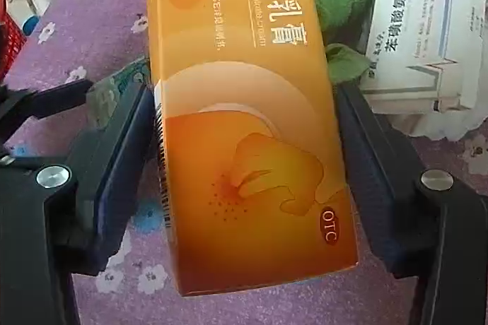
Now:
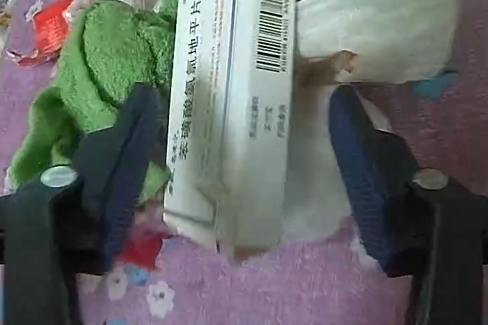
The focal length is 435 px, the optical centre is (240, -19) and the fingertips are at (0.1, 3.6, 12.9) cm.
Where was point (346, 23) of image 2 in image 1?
out of view
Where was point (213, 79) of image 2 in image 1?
out of view
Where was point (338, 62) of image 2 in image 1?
out of view
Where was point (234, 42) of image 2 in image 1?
out of view
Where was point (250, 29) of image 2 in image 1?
out of view
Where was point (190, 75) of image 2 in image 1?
out of view
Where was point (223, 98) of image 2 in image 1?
[443, 8]
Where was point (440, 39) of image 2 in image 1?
out of view
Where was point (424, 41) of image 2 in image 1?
out of view
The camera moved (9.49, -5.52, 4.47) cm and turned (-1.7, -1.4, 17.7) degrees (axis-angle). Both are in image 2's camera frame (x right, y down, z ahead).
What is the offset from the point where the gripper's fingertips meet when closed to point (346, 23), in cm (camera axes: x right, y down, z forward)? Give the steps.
In image 1: out of view, so can't triangulate
Estimated depth ≈ 11.9 cm
Right of the camera = (x - centre x) · depth / focal length = (346 - 240) · 11.9 / 435 = 2.9 cm
Down from the camera = (y - centre y) · depth / focal length = (23 - (-19)) · 11.9 / 435 = 1.1 cm
From the fingertips = (right, down, depth) - fingertips = (2.9, 1.1, 11.9) - (0.1, 3.6, 12.9) = (2.8, -2.5, -1.0) cm
Would closing now pinch that exact spot? no
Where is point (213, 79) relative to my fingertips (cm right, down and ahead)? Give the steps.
In image 1: out of view, so can't triangulate
Estimated depth ≈ 11.6 cm
Right of the camera = (x - centre x) · depth / focal length = (213 - 240) · 11.6 / 435 = -0.7 cm
Down from the camera = (y - centre y) · depth / focal length = (79 - (-19)) · 11.6 / 435 = 2.6 cm
From the fingertips = (right, down, depth) - fingertips = (-0.7, 2.6, 11.6) - (0.1, 3.6, 12.9) = (-0.8, -1.0, -1.3) cm
Would closing now pinch that exact spot? maybe
